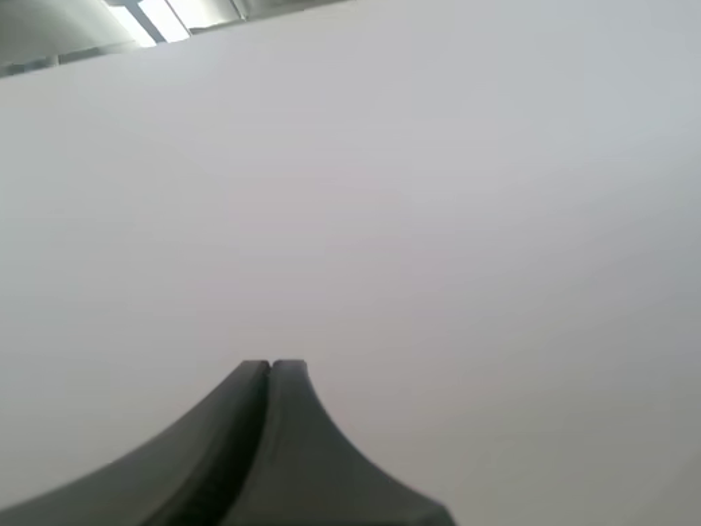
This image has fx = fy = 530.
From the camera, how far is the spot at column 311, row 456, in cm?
7.5cm.
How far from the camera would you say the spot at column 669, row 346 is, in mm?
490mm.
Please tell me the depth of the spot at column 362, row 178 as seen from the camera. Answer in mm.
511mm.
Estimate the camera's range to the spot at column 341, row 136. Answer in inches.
20.2in.
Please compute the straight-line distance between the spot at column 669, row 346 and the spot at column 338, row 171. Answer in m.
0.351m.
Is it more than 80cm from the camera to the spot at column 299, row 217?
No.
